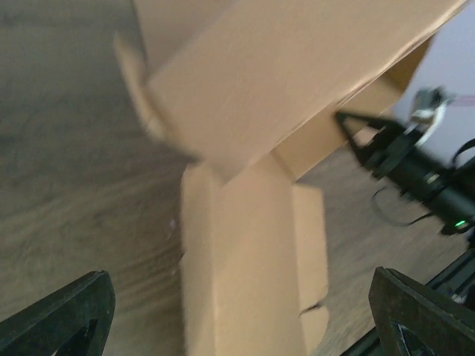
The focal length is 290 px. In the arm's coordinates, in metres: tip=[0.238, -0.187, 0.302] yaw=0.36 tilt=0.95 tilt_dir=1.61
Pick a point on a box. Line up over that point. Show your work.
Box: at (241, 81)
Going straight down, the gripper lands at: (141, 309)
Gap right in the picture: about -0.005 m (as if seen from straight overhead; perspective puts the point's pixel right of the landing spot)
Gap up in the picture: about 0.075 m
Picture right, in the arm's axes = (cos(yaw), sin(yaw)) = (cos(0.36), sin(0.36)) = (0.936, 0.352)
Picture up, in the arm's axes = (-sin(yaw), cos(yaw)) = (-0.352, 0.936)
Move = gap right * picture right + gap up * picture up = -0.005 * (0.936, 0.352) + 0.075 * (-0.352, 0.936) = (-0.031, 0.068) m
Goal = tip + move = (0.238, -0.187) + (-0.031, 0.068) = (0.207, -0.119) m
Distance to move = sqrt((-0.031)^2 + 0.068^2) = 0.075 m
Already lined up (within 0.02 m)? 0.075 >= 0.02, so no
